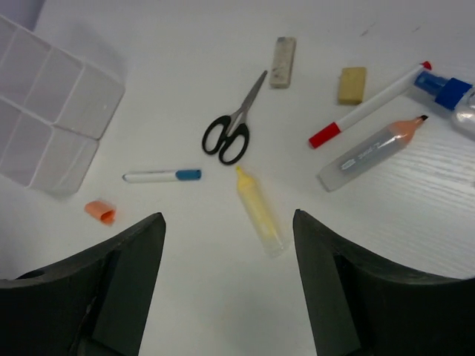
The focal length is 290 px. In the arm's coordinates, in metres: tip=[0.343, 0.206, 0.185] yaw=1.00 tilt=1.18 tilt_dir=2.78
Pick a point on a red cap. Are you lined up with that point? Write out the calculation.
Red cap: pixel (325, 135)
Going straight down, the gripper lands at: (306, 235)
Offset right in the picture: about 0.029 m
Offset up in the picture: about 0.092 m
Picture right, in the arm's axes = (cos(yaw), sin(yaw)) = (cos(1.00), sin(1.00)) = (0.540, 0.841)
Picture up, in the arm's axes = (-sin(yaw), cos(yaw)) = (-0.841, 0.540)
Move = offset right * picture right + offset up * picture up = 0.029 * (0.540, 0.841) + 0.092 * (-0.841, 0.540) = (-0.062, 0.074) m
Goal = tip + move = (0.343, 0.206) + (-0.062, 0.074) = (0.281, 0.280) m
Length of the move = sqrt((-0.062)^2 + 0.074^2) = 0.097 m
Lined up (within 0.02 m)? 0.097 >= 0.02, so no
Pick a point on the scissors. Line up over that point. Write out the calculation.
Scissors: pixel (234, 130)
Going straight down, the gripper lands at: (306, 235)
Offset right in the picture: about -0.071 m
Offset up in the picture: about 0.120 m
Picture right, in the arm's axes = (cos(yaw), sin(yaw)) = (cos(1.00), sin(1.00)) = (0.540, 0.841)
Picture up, in the arm's axes = (-sin(yaw), cos(yaw)) = (-0.841, 0.540)
Move = offset right * picture right + offset up * picture up = -0.071 * (0.540, 0.841) + 0.120 * (-0.841, 0.540) = (-0.139, 0.005) m
Goal = tip + move = (0.343, 0.206) + (-0.139, 0.005) = (0.204, 0.211) m
Length of the move = sqrt((-0.139)^2 + 0.005^2) = 0.139 m
Lined up already (within 0.02 m)? 0.139 >= 0.02, so no
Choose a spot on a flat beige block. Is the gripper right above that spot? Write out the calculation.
Flat beige block: pixel (282, 52)
Going straight down, the gripper lands at: (306, 235)
Offset right in the picture: about -0.008 m
Offset up in the picture: about 0.193 m
Picture right, in the arm's axes = (cos(yaw), sin(yaw)) = (cos(1.00), sin(1.00)) = (0.540, 0.841)
Picture up, in the arm's axes = (-sin(yaw), cos(yaw)) = (-0.841, 0.540)
Move = offset right * picture right + offset up * picture up = -0.008 * (0.540, 0.841) + 0.193 * (-0.841, 0.540) = (-0.167, 0.097) m
Goal = tip + move = (0.343, 0.206) + (-0.167, 0.097) = (0.176, 0.303) m
Length of the move = sqrt((-0.167)^2 + 0.097^2) = 0.193 m
Lined up (within 0.02 m)? 0.193 >= 0.02, so no
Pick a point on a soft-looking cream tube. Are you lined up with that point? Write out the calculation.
Soft-looking cream tube: pixel (260, 211)
Going straight down, the gripper lands at: (306, 235)
Offset right in the picture: about -0.042 m
Offset up in the picture: about 0.024 m
Picture right, in the arm's axes = (cos(yaw), sin(yaw)) = (cos(1.00), sin(1.00)) = (0.540, 0.841)
Picture up, in the arm's axes = (-sin(yaw), cos(yaw)) = (-0.841, 0.540)
Move = offset right * picture right + offset up * picture up = -0.042 * (0.540, 0.841) + 0.024 * (-0.841, 0.540) = (-0.043, -0.022) m
Goal = tip + move = (0.343, 0.206) + (-0.043, -0.022) = (0.300, 0.184) m
Length of the move = sqrt((-0.043)^2 + (-0.022)^2) = 0.048 m
Lined up (within 0.02 m)? 0.048 >= 0.02, so no
